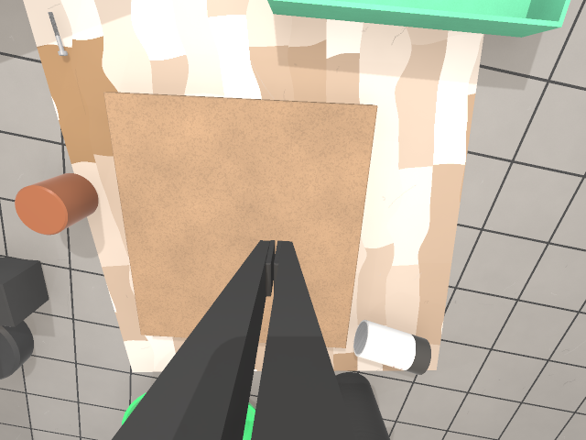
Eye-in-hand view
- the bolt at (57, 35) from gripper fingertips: 0.233 m.
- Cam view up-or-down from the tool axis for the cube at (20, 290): Down.
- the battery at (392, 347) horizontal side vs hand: Right.
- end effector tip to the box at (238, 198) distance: 0.118 m.
